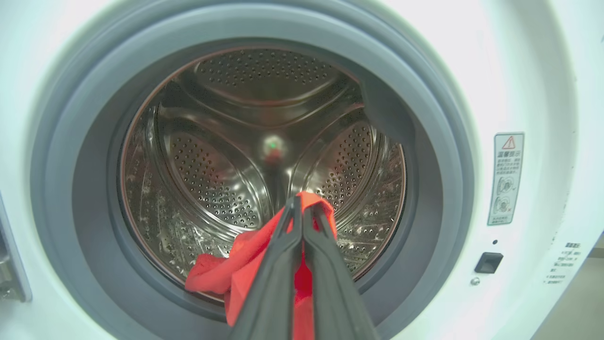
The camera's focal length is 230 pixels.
What depth would a depth sensor at the camera report for the grey gasket at pixel (x=85, y=189)? Measure in mm. Answer in a sentence.
The grey gasket at pixel (x=85, y=189) appears at a camera distance of 163 mm.
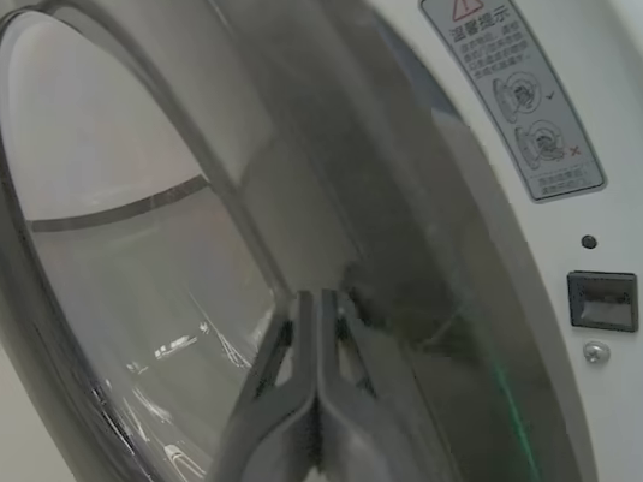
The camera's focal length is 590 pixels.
What depth would a depth sensor at the camera report for pixel (x=534, y=203)? Measure in mm. Answer in a sentence.
Pixel (x=534, y=203) appears at a camera distance of 213 mm.
